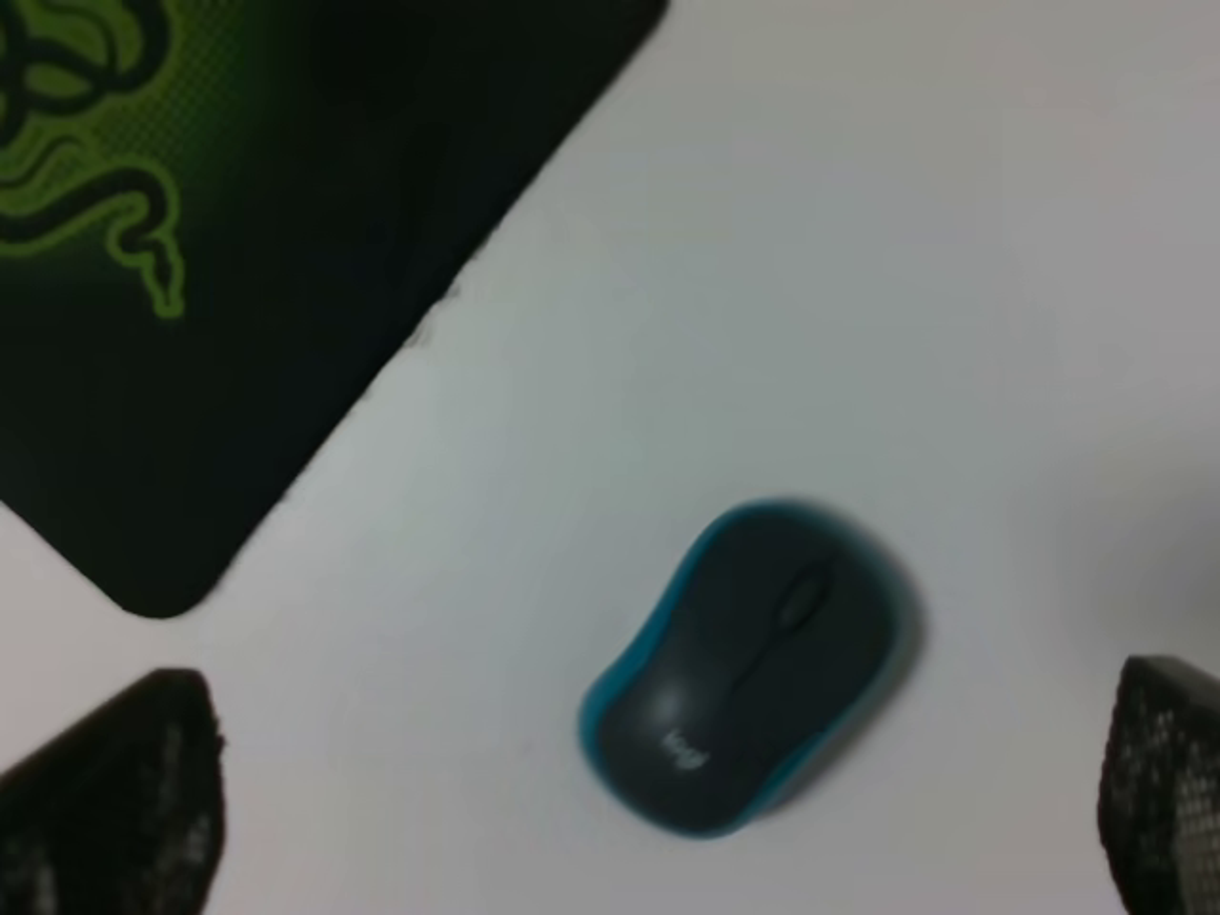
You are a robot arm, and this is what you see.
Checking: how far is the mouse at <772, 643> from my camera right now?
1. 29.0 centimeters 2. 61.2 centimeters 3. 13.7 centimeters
1
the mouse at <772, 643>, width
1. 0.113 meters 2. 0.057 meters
2
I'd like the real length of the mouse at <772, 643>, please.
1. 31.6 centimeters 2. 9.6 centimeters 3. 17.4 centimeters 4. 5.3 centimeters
2
